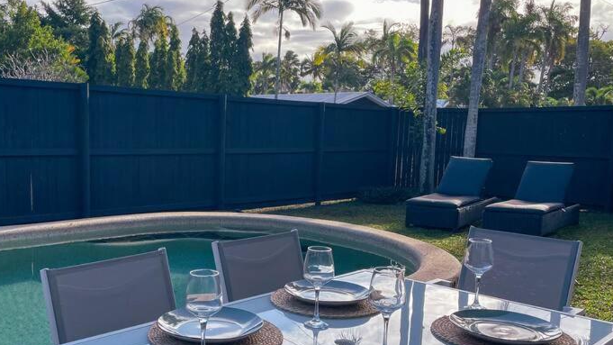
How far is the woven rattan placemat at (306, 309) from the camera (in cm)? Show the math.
Endpoints: (270, 299), (378, 313)
True size ≈ 36.8 cm
Size in the image = √((378 − 270)² + (313 − 299)²) = 109 px
Focal length ≈ 610 px
Depth = focal length × true size ÷ size in the image = 610 × 36.8 ÷ 109 = 205.9 cm
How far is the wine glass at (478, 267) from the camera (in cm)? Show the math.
Endpoints: (478, 237), (478, 308)
True size ≈ 23.5 cm
Size in the image = 308 − 237 = 71 px
Depth = focal length × true size ÷ size in the image = 610 × 23.5 ÷ 71 = 201.9 cm
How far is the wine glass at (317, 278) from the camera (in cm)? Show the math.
Endpoints: (318, 245), (318, 330)
True size ≈ 26.4 cm
Size in the image = 330 − 245 = 85 px
Depth = focal length × true size ÷ size in the image = 610 × 26.4 ÷ 85 = 189.5 cm
